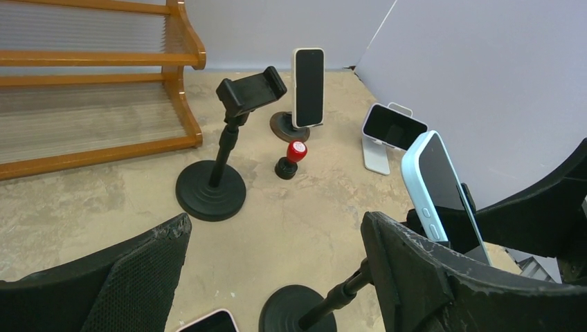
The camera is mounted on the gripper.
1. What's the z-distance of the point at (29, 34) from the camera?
0.391 m
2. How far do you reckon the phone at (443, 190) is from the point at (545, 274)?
0.714 m
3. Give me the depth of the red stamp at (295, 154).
0.522 m
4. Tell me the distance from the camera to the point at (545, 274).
0.688 m
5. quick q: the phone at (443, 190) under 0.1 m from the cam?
no
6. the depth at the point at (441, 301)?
0.080 m
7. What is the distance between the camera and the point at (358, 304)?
0.468 m
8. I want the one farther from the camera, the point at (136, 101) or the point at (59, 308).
the point at (136, 101)
